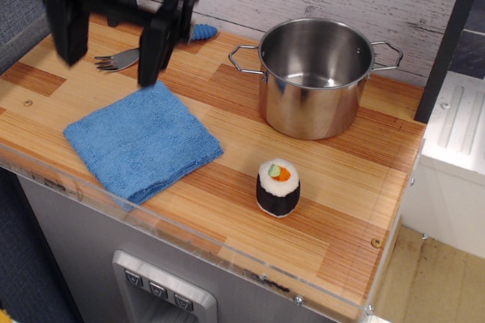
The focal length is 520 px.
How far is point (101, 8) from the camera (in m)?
0.317
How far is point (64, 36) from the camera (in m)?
0.326
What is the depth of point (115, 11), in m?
0.315
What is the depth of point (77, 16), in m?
0.338
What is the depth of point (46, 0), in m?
0.314
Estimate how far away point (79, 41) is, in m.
0.347
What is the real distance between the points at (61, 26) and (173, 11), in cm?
7.3
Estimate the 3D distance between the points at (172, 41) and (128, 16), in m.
0.031
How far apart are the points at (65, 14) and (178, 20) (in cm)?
6.9
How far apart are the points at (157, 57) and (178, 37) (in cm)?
1.8
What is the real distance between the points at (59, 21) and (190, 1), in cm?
8.5
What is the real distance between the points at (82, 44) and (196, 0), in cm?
9.8
